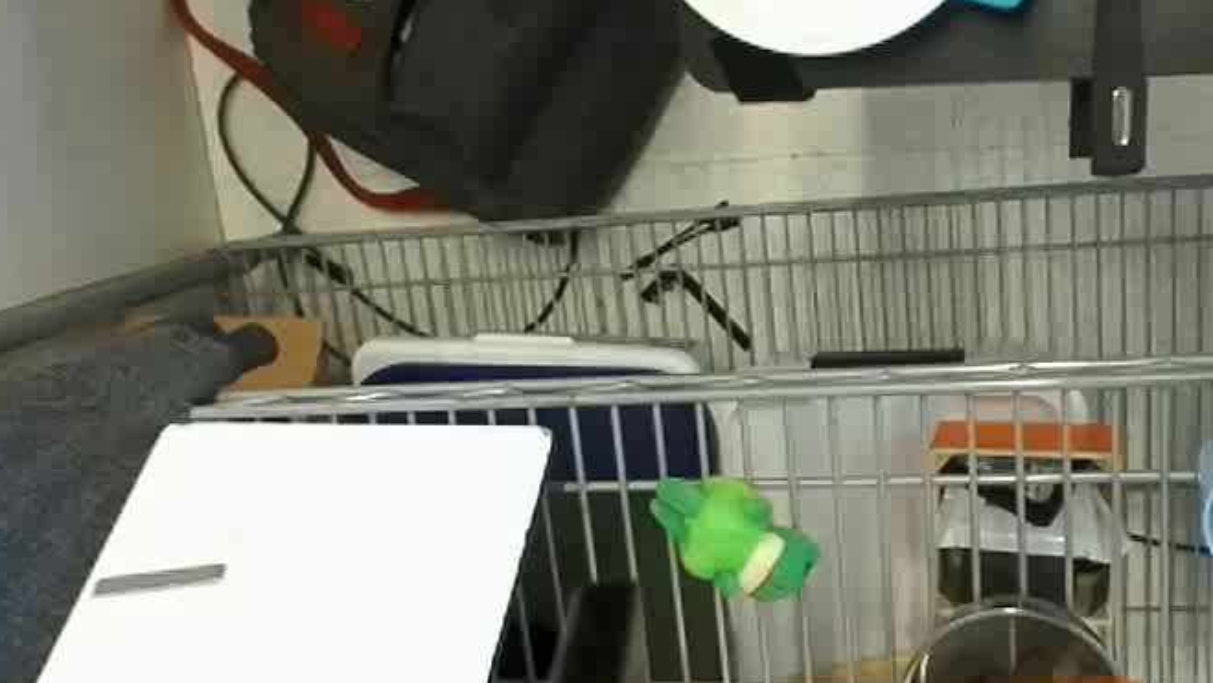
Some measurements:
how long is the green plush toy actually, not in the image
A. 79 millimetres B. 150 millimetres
A.
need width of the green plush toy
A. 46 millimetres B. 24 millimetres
A.
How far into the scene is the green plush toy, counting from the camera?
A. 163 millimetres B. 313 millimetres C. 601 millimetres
C.
